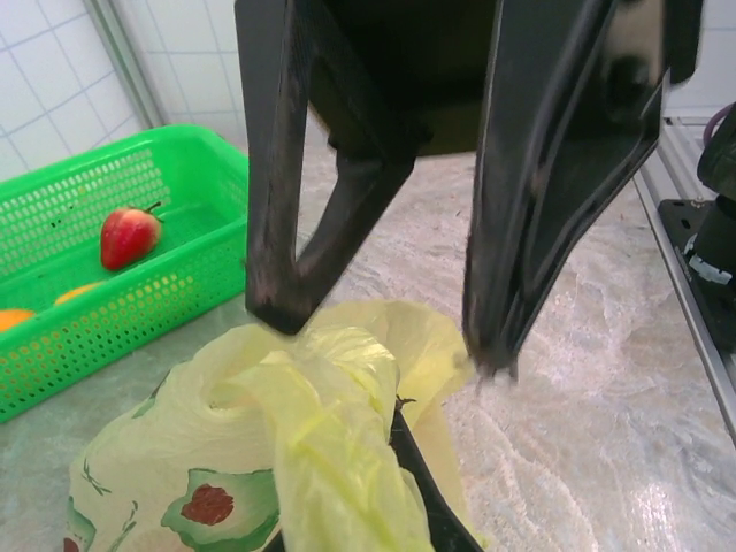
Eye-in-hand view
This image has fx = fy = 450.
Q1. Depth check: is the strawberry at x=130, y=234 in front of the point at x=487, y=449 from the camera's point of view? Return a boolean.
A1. False

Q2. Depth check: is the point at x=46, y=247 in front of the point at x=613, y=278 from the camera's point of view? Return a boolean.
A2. False

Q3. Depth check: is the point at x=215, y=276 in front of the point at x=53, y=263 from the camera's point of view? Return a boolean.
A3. True

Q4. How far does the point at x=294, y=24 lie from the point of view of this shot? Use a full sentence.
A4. The z-distance from the camera to the point at x=294, y=24 is 9.4 centimetres.

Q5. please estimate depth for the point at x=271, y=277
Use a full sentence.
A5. The picture puts the point at x=271, y=277 at a depth of 9.0 centimetres.

